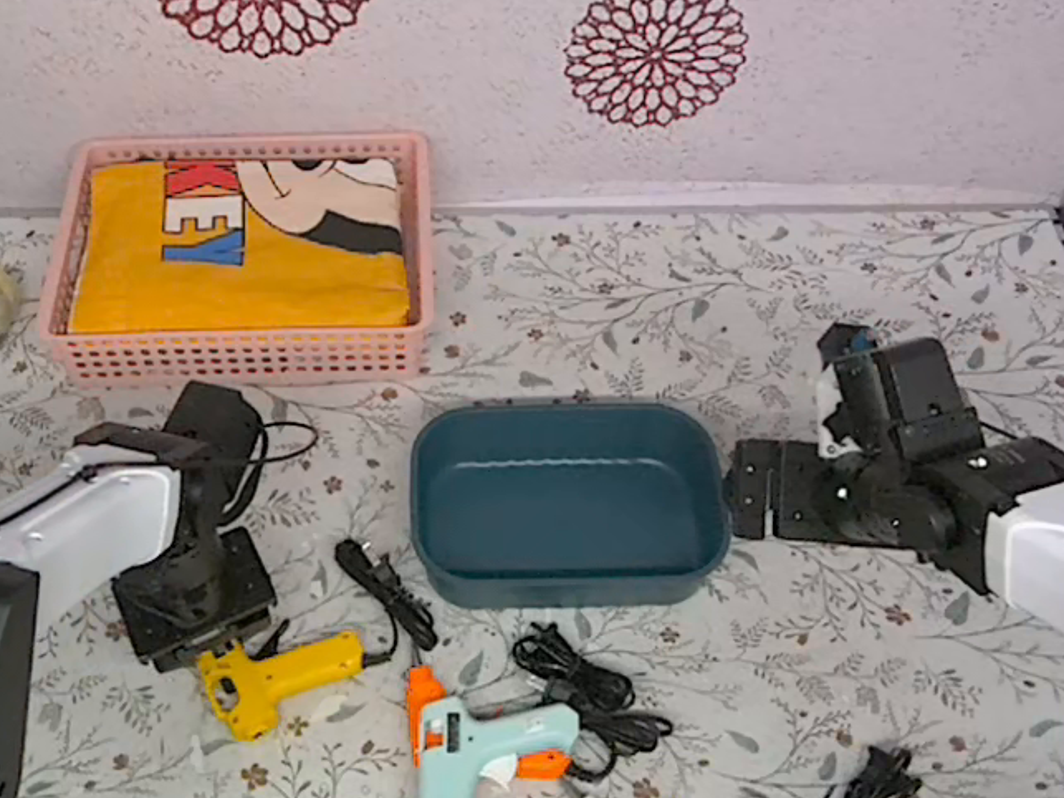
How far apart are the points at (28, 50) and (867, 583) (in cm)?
86.6
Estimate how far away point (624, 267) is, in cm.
120.6
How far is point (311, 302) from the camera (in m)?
1.069
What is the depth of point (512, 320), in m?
1.167
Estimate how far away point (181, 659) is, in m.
0.837
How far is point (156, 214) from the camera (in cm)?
114.6
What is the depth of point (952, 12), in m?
1.126
